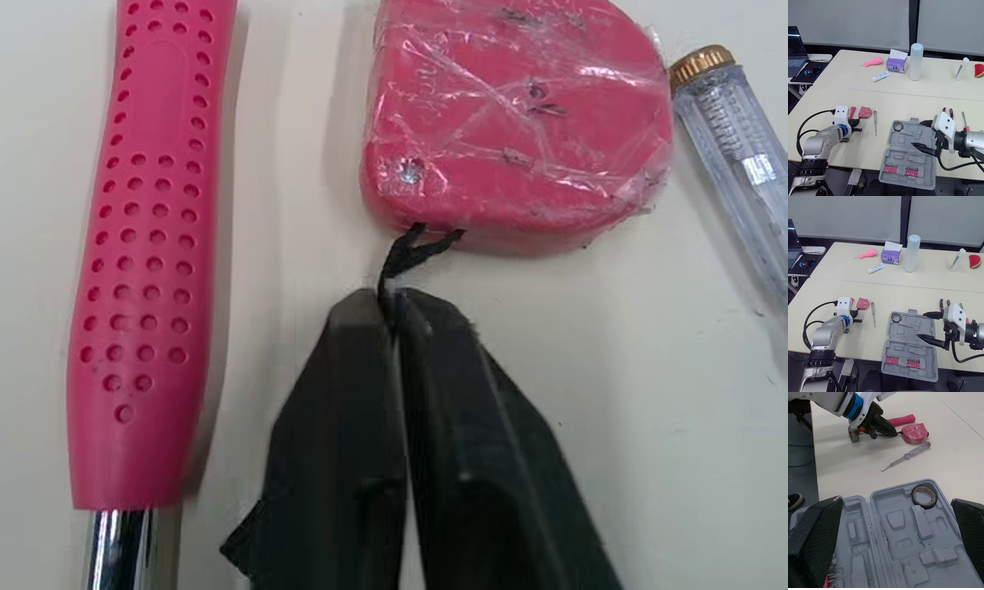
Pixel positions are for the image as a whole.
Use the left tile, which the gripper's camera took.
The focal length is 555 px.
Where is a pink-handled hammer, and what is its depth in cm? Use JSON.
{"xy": [151, 241], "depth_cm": 9.6}
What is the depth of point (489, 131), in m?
0.10
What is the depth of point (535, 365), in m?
0.11
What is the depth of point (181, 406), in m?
0.09
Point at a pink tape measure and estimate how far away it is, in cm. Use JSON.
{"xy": [517, 113], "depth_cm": 10.4}
